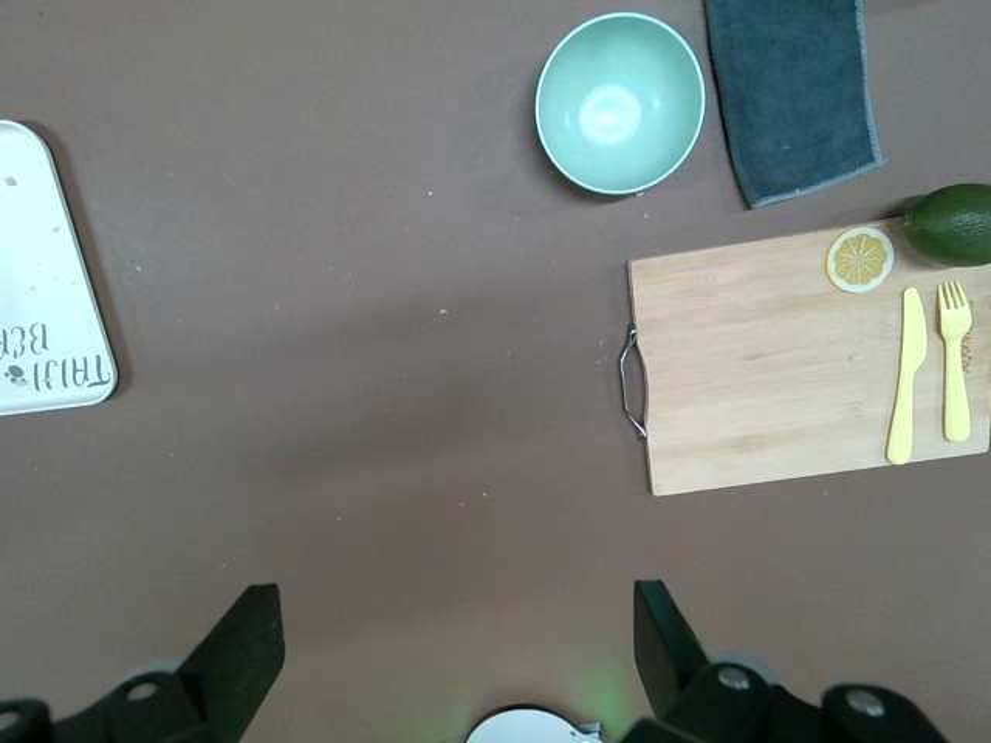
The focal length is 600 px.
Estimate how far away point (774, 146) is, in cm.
51.7
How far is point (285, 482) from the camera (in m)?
0.617
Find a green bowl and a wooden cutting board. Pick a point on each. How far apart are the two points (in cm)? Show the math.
Green bowl: pixel (621, 89), depth ≈ 50.0 cm
Wooden cutting board: pixel (771, 364), depth ≈ 56.1 cm
Difference in the image plane ≈ 27.7 cm
Depth difference = 56.1 − 50.0 = 6.1 cm
Total distance = √(difference in the image plane² + depth difference²) = √(27.7² + 6.1²) = 28.4 cm
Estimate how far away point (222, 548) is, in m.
0.639
